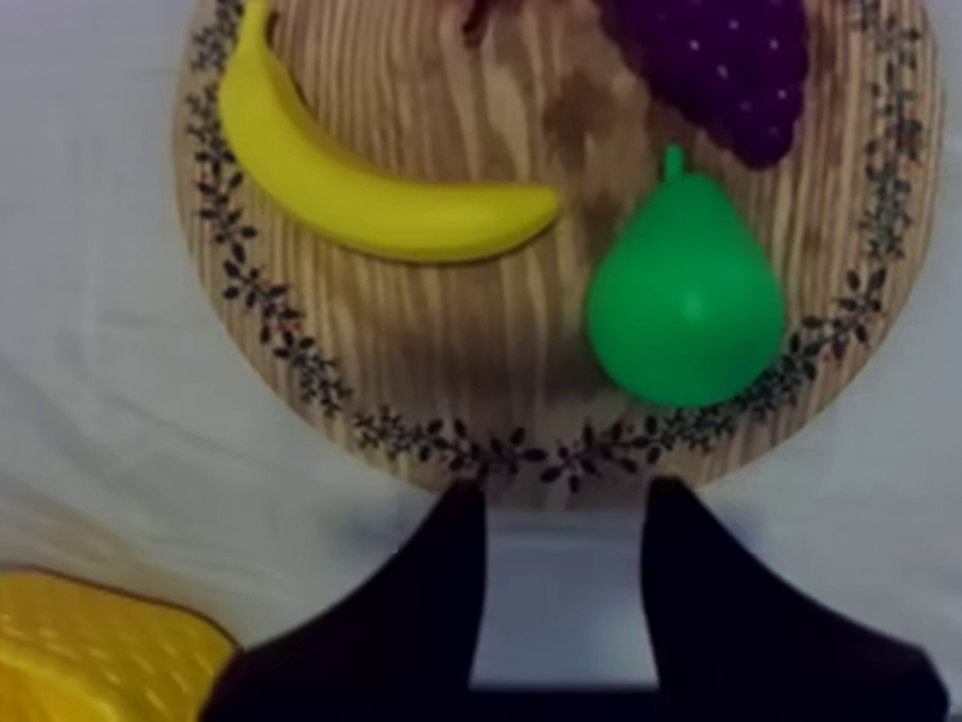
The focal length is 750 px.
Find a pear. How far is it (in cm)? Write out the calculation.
Location: (684, 296)
Edges: (637, 397), (744, 219)
Size in pixels = √((744 − 637)² + (397 − 219)²) = 208 px
True size ≈ 7.5 cm
Depth = focal length × true size / size in pixels = 750 × 7.5 / 208 = 27.0 cm
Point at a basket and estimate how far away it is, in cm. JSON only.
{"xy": [41, 644], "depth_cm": 27.0}
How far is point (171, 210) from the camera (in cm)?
31.6
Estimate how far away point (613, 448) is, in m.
0.311
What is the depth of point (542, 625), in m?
0.342
